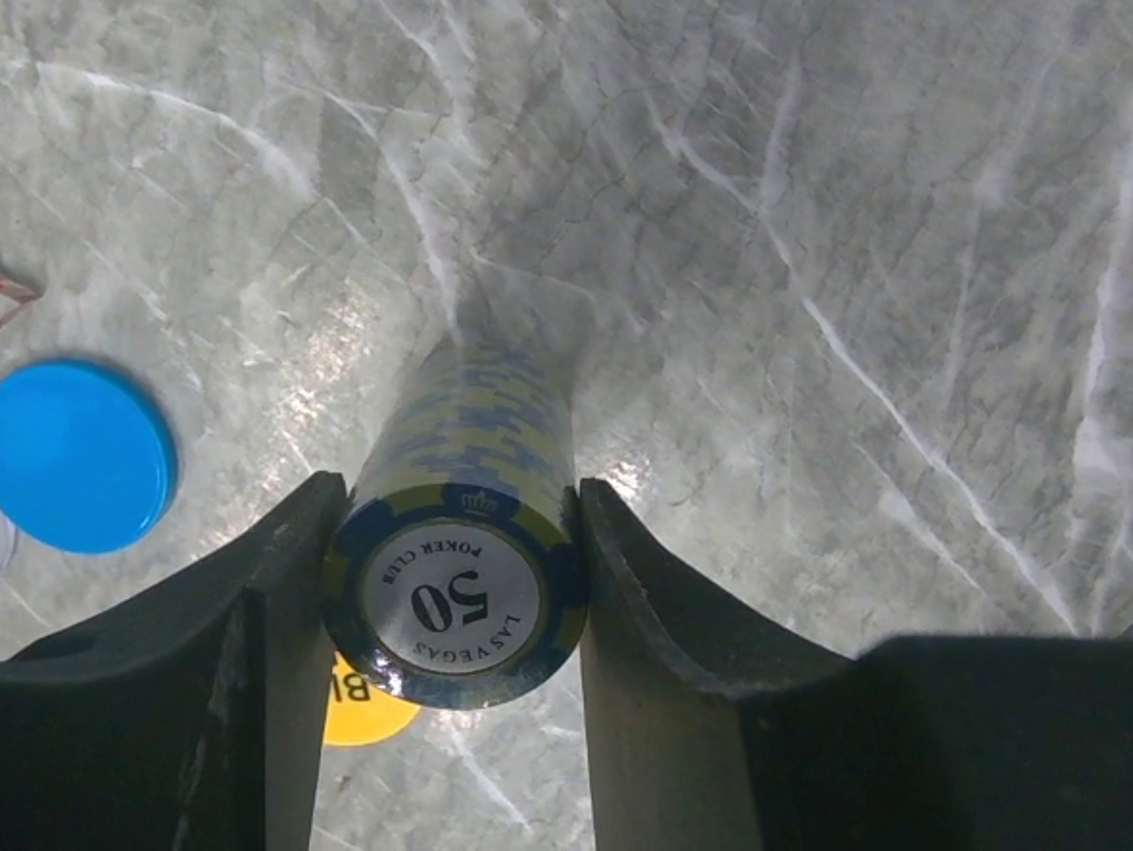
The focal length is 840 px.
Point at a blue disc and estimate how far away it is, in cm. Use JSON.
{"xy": [73, 442], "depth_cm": 20.1}
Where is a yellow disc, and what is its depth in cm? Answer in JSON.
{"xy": [367, 715], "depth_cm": 21.6}
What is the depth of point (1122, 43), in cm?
15.9
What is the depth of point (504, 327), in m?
0.187
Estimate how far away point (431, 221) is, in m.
0.182
